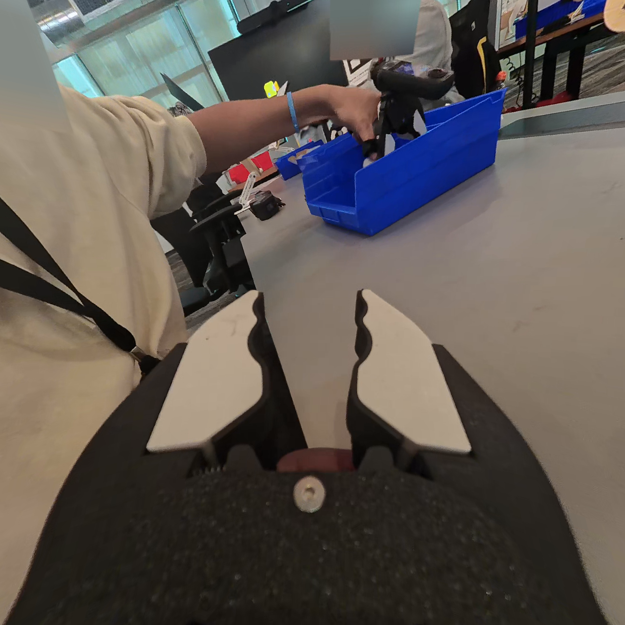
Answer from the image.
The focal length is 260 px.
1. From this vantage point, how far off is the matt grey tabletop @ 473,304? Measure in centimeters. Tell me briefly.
About 23.5 cm.
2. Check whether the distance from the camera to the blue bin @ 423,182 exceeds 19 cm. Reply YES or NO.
YES
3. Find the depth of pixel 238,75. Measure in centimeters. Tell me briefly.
308.1 cm, roughly.
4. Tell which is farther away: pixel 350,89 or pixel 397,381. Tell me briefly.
Pixel 350,89, by depth.
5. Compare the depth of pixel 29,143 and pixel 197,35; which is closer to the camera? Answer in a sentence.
Pixel 29,143 is closest.
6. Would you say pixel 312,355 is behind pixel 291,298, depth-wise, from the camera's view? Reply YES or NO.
NO
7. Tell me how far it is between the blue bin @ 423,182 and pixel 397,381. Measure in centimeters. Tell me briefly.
Somewhere around 43.3 cm.
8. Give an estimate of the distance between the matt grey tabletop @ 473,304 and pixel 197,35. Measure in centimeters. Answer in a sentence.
I get 553.9 cm.
